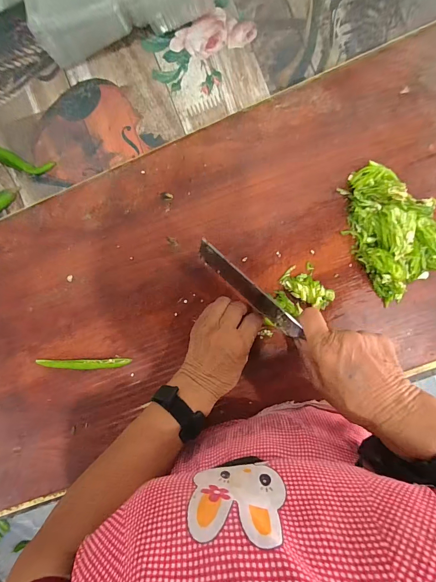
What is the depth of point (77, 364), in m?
0.410
